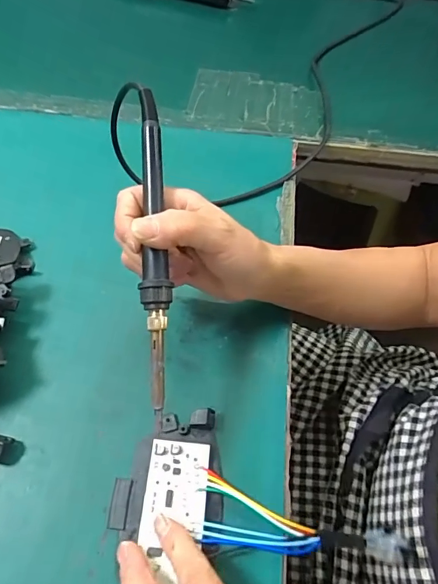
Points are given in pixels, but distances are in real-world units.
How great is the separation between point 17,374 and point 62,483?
0.285 ft

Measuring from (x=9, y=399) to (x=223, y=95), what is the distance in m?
0.418

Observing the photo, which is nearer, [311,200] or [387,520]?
[387,520]

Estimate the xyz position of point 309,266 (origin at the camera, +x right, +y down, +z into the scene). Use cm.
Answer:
(6.7, -2.0, 31.0)

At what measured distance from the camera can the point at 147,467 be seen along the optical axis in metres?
0.280

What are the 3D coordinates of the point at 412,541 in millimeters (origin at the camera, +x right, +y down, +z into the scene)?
(151, 195, 345)

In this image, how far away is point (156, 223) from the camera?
0.772ft

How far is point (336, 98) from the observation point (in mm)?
530

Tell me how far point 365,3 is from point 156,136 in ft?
1.968

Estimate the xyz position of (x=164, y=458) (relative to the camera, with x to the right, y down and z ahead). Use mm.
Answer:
(-37, 110, 280)

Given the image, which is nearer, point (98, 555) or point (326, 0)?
point (98, 555)

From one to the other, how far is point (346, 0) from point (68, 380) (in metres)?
0.713

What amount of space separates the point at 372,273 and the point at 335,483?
0.197m

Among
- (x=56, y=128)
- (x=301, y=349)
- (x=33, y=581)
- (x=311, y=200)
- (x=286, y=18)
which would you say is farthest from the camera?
(x=311, y=200)

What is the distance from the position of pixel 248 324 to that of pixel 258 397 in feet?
0.199

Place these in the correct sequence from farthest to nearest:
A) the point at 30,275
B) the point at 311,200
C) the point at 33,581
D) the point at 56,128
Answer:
the point at 311,200 > the point at 56,128 > the point at 30,275 > the point at 33,581

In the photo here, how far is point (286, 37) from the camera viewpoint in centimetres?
64.4

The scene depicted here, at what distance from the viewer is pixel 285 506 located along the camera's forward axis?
0.275 metres

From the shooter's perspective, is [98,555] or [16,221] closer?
[98,555]

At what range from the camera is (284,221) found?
40.0 centimetres

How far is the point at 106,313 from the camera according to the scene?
0.339 m

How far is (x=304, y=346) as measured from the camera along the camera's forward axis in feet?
1.652

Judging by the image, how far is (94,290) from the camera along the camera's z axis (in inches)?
13.85
